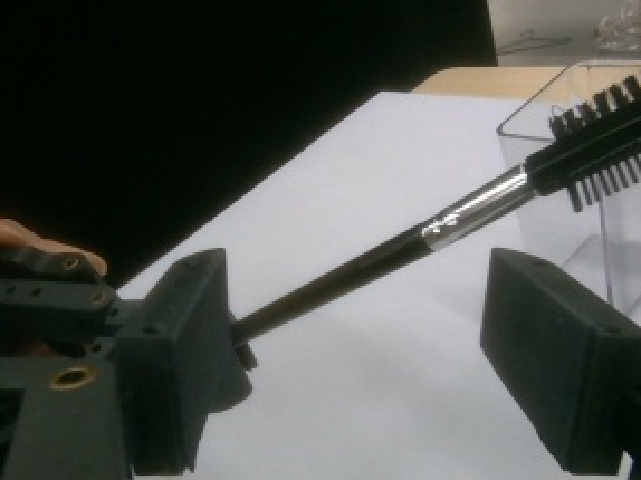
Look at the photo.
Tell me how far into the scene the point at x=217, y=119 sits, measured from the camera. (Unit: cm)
84.2 cm
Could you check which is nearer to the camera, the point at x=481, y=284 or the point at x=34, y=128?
The point at x=481, y=284
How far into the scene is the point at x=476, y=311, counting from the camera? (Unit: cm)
26.2 cm
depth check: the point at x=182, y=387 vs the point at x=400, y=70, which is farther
The point at x=400, y=70
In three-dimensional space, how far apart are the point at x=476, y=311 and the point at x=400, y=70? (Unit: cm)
90.8 cm
